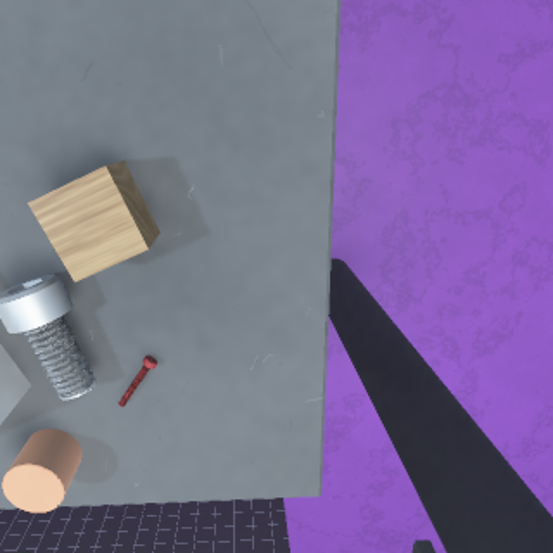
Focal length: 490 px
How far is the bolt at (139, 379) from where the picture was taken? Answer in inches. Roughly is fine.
It's 10 in away.
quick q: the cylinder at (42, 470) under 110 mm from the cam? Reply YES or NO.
NO
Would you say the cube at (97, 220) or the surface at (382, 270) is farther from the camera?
The surface at (382, 270), it's more distant.
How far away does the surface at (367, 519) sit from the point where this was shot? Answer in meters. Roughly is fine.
1.39 m.
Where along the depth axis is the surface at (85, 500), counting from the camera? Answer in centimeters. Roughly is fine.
Its depth is about 27 cm.
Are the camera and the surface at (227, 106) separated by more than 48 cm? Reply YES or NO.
NO
